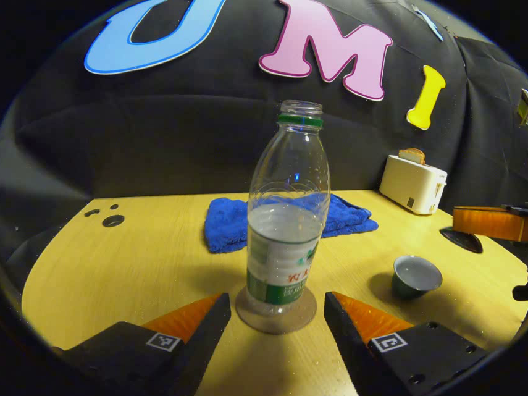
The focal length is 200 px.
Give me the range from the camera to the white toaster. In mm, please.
Around 492 millimeters.
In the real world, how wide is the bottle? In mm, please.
Around 60 millimeters.
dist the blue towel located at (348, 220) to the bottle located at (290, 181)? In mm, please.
Around 307 millimeters.
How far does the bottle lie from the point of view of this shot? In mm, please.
Around 126 millimeters.
